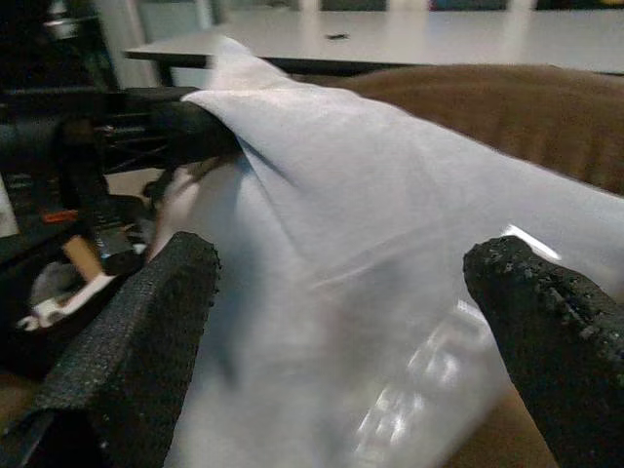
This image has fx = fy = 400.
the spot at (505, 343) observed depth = 88 mm
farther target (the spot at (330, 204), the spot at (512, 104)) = the spot at (512, 104)
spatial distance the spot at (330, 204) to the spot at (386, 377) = 92 mm
